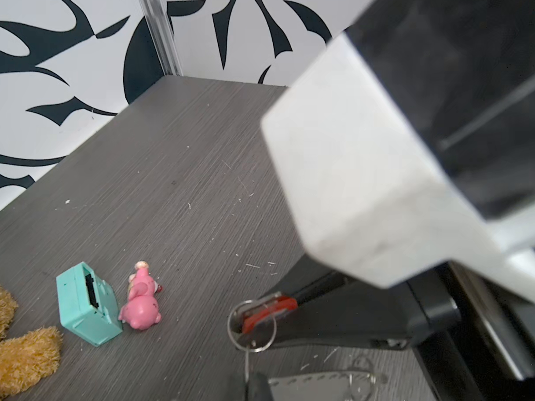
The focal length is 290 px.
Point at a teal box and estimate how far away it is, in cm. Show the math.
Location: (88, 304)
Edges: (66, 270), (106, 341)
Apparent span = sqrt((106 - 66)**2 + (341 - 270)**2) = 81 px
Real span ~ 7.9 cm
Distance = focal length * real span / apparent span = 290 * 7.9 / 81 = 28.3 cm
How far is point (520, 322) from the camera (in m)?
0.083
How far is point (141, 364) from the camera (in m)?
0.289
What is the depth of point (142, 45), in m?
0.692
